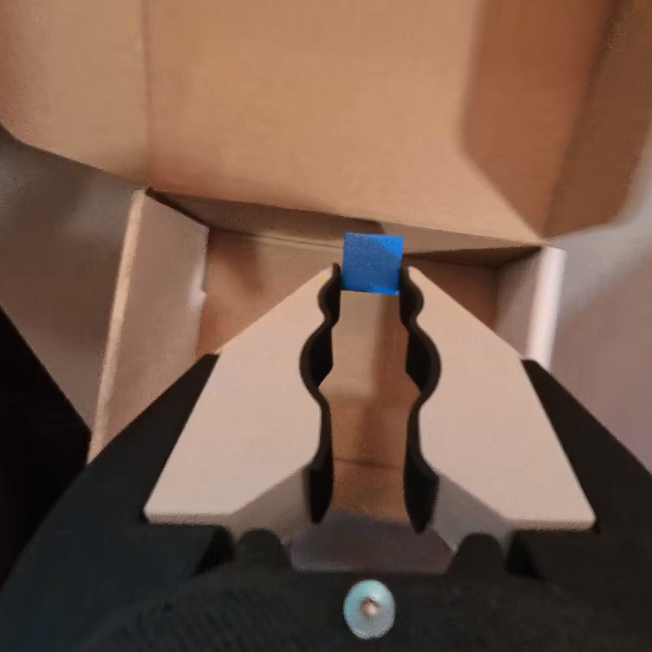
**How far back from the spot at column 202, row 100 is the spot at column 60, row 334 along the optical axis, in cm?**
~7.9 centimetres

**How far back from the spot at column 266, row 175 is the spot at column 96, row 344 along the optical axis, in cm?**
~7.0 centimetres

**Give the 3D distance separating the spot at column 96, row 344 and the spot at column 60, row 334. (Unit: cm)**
~1.9 centimetres

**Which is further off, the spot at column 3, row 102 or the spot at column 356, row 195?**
the spot at column 356, row 195

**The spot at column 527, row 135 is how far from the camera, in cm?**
~13.4 centimetres

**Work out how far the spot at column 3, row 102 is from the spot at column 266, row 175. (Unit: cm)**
~7.2 centimetres

